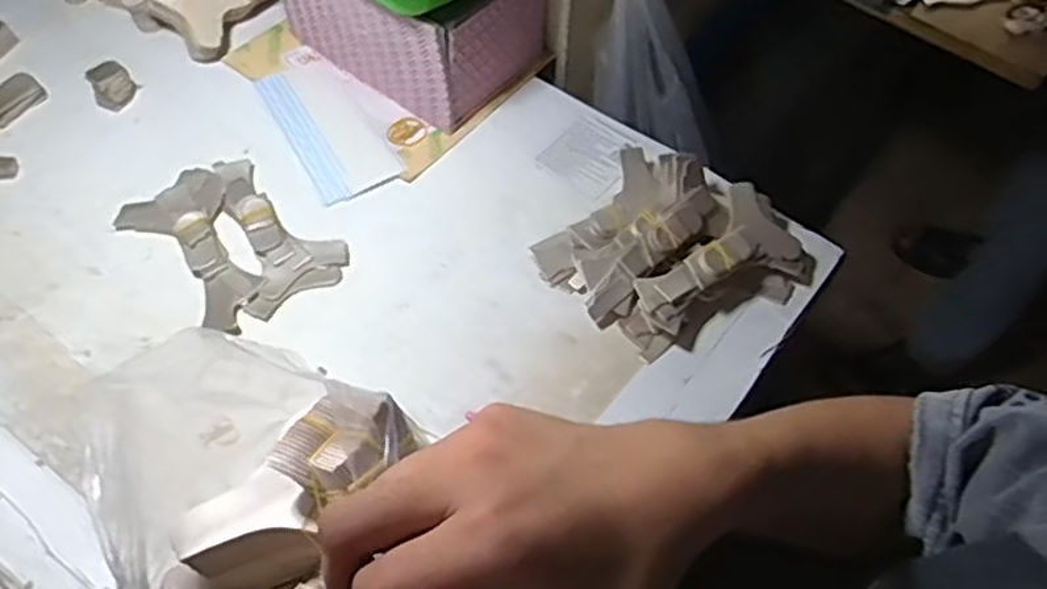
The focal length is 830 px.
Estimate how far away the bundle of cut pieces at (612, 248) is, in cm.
81.4
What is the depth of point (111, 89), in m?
0.90
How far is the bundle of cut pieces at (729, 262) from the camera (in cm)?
78.6
